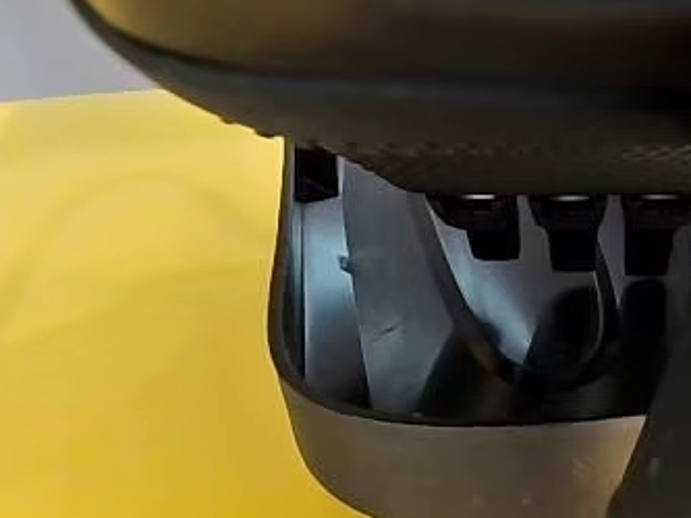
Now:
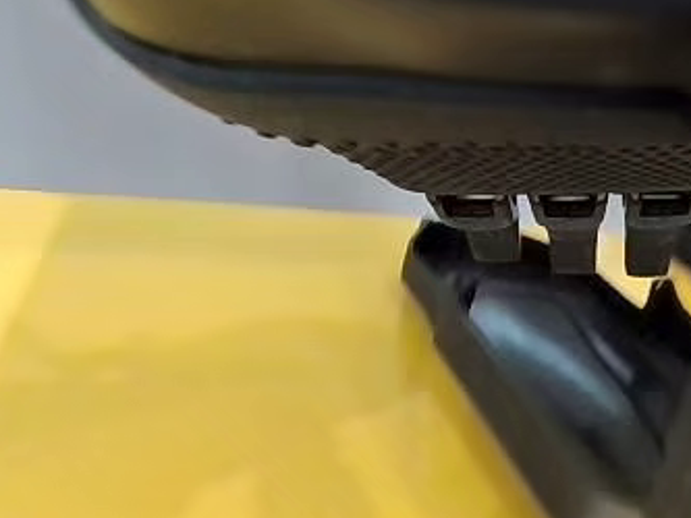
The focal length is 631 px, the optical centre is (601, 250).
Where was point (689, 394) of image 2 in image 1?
on the gripper
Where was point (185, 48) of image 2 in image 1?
on the gripper
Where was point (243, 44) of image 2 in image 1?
on the gripper
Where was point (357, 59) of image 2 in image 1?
on the gripper
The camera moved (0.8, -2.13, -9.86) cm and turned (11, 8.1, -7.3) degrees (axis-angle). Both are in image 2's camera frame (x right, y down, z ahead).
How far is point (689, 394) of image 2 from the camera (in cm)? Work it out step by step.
Same point in image 1: it moves with the camera, so can't triangulate
Depth by eye ≈ 7.8 cm
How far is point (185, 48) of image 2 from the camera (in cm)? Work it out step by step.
Same point in image 1: it moves with the camera, so can't triangulate
Depth by eye ≈ 6.4 cm
